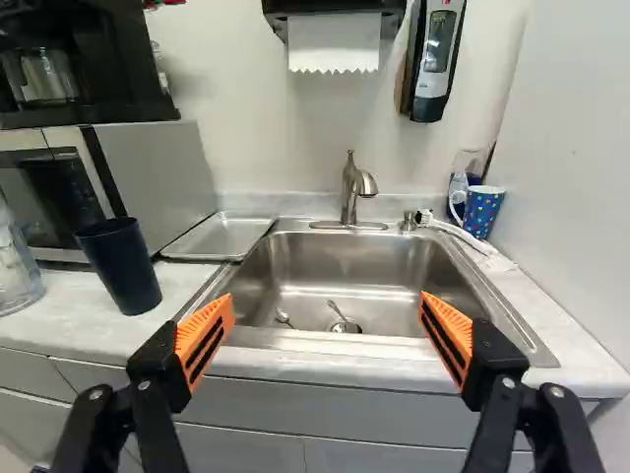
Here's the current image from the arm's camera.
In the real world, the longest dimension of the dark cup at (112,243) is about 17.8 centimetres.
